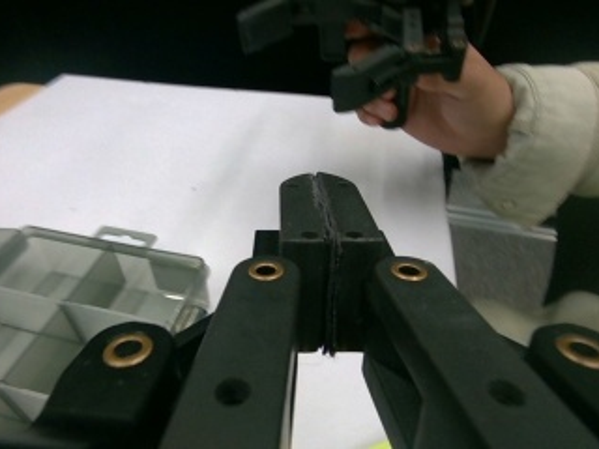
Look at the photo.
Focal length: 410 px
deeper of the spot at [403, 352] and the spot at [429, 202] = the spot at [429, 202]
depth to the spot at [85, 259] = 10.3 in
depth at the spot at [452, 73] = 8.5 in
the spot at [38, 388] z distance from camera = 8.1 in
estimated depth of the spot at [53, 302] = 8.5 in
the spot at [244, 96] distance to camera = 20.6 in
range the spot at [244, 96] to the spot at [429, 202] = 11.3 in
